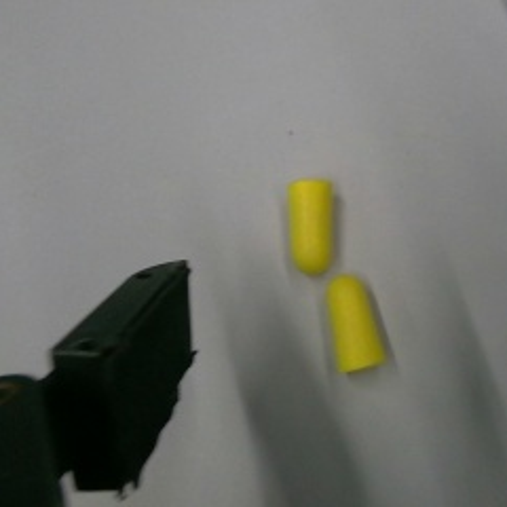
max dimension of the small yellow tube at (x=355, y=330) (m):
0.024
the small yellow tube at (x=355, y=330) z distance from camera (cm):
11.2
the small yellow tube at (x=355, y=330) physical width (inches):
0.4
